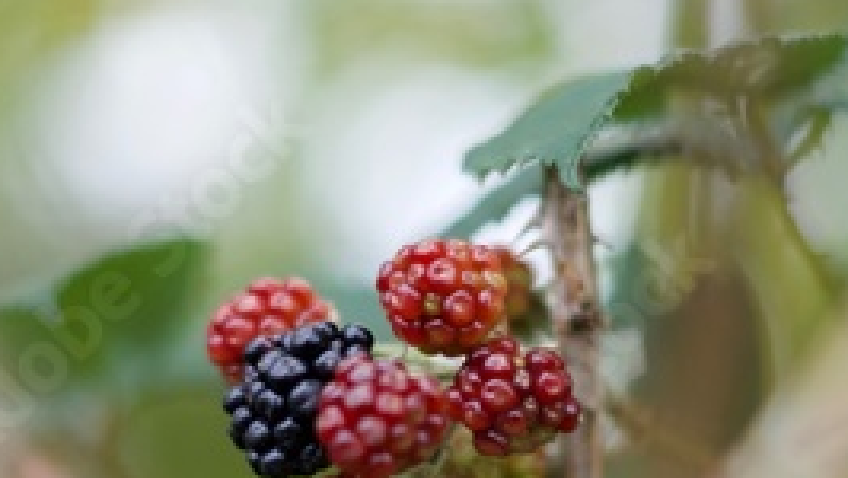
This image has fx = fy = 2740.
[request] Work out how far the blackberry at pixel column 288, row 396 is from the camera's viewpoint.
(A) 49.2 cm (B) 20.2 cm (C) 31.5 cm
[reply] C
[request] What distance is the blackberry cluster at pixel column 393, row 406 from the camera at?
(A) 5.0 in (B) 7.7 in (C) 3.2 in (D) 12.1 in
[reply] D
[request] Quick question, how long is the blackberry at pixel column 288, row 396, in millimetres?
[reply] 19 mm
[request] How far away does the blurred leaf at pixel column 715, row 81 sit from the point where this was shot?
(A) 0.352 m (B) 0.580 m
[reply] A
